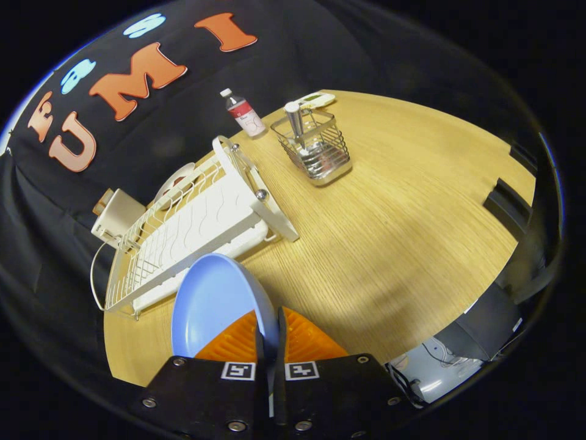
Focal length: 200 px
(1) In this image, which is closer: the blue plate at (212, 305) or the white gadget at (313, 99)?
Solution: The blue plate.
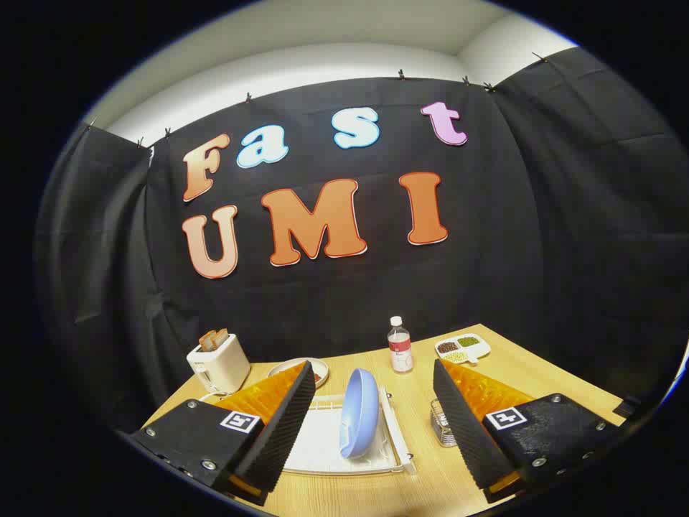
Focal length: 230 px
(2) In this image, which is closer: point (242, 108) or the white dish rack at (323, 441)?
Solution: The white dish rack at (323, 441).
